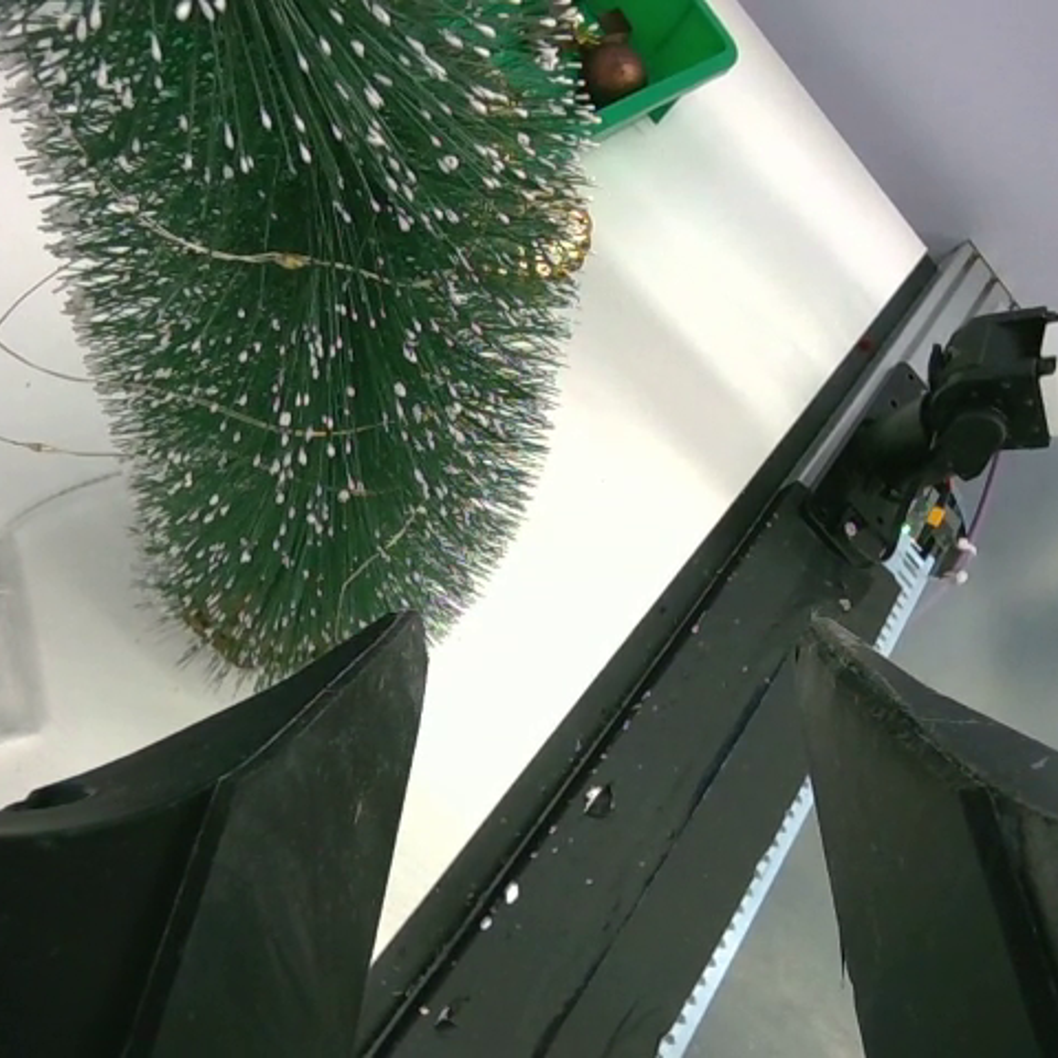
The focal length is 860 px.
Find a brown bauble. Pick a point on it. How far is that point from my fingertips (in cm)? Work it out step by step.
Where the fingertips would meet: at (605, 641), depth ≈ 14.9 cm
Brown bauble: at (616, 71), depth ≈ 57.0 cm
Ahead = object depth − fingertip depth = 57.0 − 14.9 = 42.1 cm
Right of the fingertips ≈ 1.0 cm
Down from the fingertips ≈ -32.5 cm
Distance = √(ahead² + right² + down²) = √(42.1² + 1.0² + (-32.5)²) = 53.2 cm
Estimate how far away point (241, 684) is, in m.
0.38
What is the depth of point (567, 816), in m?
0.44
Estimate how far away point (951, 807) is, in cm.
8.1
